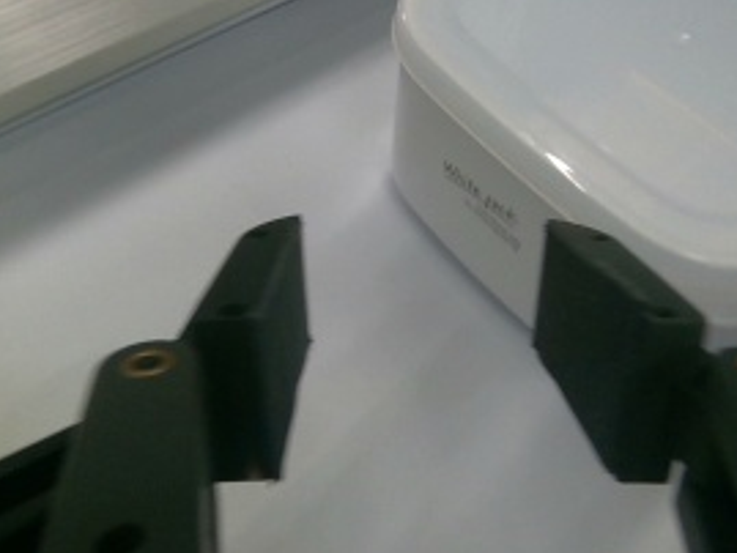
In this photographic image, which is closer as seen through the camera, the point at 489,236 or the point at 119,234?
the point at 489,236

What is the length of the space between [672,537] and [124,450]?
0.137 meters

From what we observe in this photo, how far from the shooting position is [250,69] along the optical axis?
22.1 cm

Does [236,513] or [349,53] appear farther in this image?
[349,53]

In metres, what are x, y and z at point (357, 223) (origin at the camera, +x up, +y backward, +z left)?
(0.017, -0.187, 0.003)

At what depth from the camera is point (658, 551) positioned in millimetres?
142

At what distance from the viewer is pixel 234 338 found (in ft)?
0.257

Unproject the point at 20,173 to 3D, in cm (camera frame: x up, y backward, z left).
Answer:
(3.2, -18.9, 11.0)

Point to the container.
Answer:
[680,119]

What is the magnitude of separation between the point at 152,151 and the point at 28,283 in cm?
5.7

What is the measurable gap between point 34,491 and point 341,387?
94mm

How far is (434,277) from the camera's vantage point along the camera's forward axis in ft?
0.586

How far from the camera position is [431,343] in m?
0.167

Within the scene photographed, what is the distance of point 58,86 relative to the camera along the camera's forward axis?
197mm

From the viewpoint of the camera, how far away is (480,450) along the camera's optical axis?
0.498 feet

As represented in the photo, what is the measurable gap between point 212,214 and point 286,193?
2.4 cm

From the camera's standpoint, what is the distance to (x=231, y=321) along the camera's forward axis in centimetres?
7.8

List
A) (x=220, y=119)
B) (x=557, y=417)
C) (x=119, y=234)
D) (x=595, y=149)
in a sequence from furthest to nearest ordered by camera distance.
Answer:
(x=220, y=119) → (x=119, y=234) → (x=557, y=417) → (x=595, y=149)
